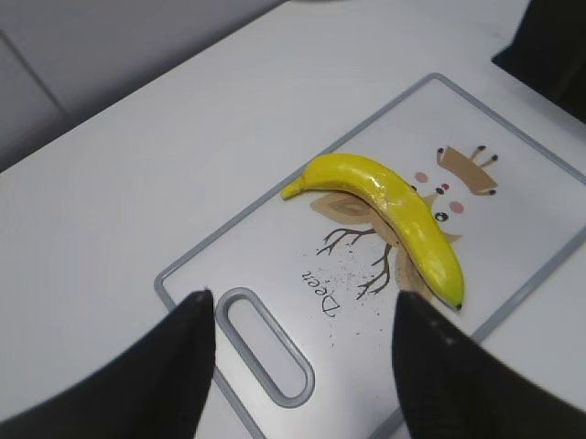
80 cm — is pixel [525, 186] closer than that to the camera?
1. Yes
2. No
1. Yes
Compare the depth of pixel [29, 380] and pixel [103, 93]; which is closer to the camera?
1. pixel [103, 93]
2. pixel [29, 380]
2. pixel [29, 380]
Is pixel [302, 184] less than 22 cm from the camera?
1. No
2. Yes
1. No
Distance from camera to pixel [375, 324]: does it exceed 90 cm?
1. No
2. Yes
1. No
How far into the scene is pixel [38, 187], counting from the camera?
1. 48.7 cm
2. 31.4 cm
1. 48.7 cm
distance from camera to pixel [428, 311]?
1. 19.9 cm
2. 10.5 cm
2. 10.5 cm
